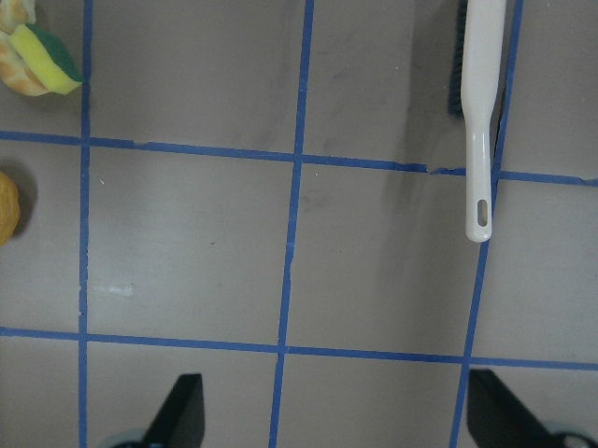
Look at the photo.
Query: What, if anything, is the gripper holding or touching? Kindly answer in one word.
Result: Nothing
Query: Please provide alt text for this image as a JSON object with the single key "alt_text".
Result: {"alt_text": "View from a gripper over a grey tiled surface with blue lines, with a white-handled brush at the upper right and colourful objects at the left edge."}
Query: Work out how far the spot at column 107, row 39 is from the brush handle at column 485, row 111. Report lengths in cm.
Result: I get 41.4 cm.
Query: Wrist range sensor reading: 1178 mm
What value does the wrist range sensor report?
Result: 1178 mm
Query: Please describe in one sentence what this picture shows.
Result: The picture shows a grey tiled surface with blue lines, on which lie a white-handled brush with dark bristles, a yellow and green object, and a partly visible orange-brown object, with dark gripper fingers at the bottom edge.
